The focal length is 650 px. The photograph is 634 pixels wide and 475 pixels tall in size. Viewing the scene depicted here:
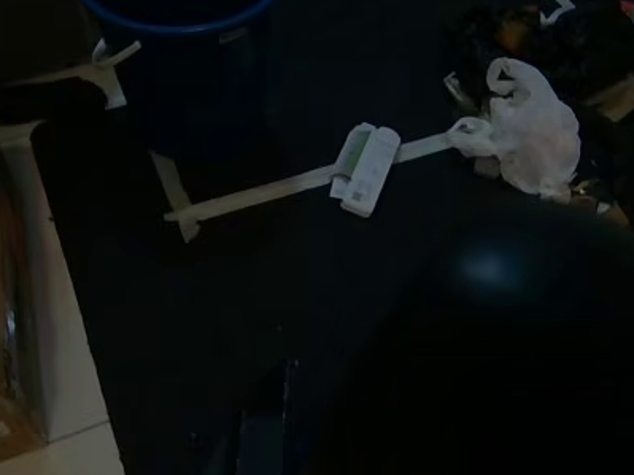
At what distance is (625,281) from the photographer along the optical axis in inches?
2.73

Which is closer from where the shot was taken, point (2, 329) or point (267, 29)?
point (2, 329)

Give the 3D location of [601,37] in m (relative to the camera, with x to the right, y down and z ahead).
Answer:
(0.487, -0.342, 1.135)

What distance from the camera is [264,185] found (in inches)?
40.12

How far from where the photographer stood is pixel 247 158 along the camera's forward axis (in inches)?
41.41

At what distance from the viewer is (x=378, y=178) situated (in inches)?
39.83

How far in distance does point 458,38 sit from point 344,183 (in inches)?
14.76

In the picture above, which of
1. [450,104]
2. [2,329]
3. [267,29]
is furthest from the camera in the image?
[450,104]

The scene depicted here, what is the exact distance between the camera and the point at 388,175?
3.423 ft

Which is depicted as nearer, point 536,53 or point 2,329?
point 2,329

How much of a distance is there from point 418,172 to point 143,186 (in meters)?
0.43

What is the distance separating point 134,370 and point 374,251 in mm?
376

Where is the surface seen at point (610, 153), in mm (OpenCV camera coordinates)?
(486, -138, 1083)

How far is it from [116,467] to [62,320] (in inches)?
8.79

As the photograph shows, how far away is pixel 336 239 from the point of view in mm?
965

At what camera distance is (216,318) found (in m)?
0.88

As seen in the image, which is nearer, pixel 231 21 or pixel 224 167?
pixel 231 21

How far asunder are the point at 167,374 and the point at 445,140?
59.3 centimetres

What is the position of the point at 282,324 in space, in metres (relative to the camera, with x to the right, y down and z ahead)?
(-0.048, 0.120, 0.874)

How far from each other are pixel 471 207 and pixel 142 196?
1.663ft

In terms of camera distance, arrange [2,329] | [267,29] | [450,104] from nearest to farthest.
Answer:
[2,329]
[267,29]
[450,104]

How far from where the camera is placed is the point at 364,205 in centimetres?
98.5

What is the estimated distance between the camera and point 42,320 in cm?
86.3
